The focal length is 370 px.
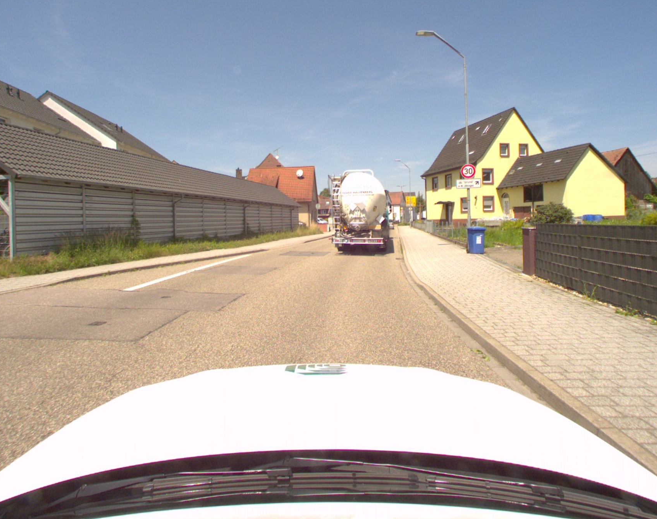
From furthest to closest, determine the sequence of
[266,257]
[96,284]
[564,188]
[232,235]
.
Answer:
[564,188], [232,235], [266,257], [96,284]

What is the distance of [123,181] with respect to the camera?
1433 cm

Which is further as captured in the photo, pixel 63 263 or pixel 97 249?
pixel 97 249

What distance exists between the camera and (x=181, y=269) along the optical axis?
474 inches

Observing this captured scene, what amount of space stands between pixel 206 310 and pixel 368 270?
6.64 m

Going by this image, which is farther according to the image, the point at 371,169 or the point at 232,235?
the point at 232,235

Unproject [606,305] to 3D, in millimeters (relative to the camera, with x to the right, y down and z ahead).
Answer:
(4311, 678, 6173)

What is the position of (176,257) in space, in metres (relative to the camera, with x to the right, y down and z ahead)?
(-6.07, -0.07, 14.60)

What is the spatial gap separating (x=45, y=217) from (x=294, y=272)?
802 centimetres

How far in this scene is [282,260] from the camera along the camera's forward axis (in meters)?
15.2

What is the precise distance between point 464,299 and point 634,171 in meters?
62.5

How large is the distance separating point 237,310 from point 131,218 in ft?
35.3

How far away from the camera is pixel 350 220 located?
54.4ft

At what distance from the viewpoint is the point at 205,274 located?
11.0 meters

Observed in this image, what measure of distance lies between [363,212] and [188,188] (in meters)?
9.43

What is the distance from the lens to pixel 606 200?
107 ft

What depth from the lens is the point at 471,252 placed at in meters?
15.3

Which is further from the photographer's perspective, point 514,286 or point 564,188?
point 564,188

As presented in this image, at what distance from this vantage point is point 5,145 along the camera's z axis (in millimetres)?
11046

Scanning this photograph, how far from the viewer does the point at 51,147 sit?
13.1 m

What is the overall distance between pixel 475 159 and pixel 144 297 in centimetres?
3774

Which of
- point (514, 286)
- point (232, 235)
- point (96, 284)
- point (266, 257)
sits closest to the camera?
point (514, 286)

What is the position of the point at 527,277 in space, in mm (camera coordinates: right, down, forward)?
(4628, 383, 9096)
